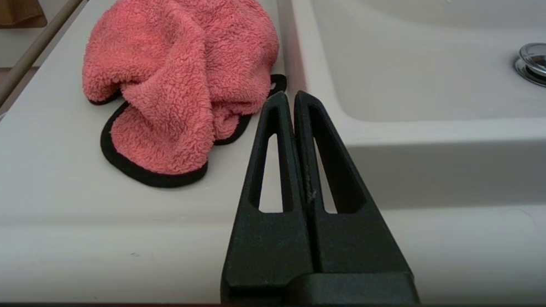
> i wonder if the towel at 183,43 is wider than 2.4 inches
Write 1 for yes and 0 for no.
1
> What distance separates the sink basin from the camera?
roughly 18.3 inches
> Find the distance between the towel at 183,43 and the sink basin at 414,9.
roughly 14.4 inches
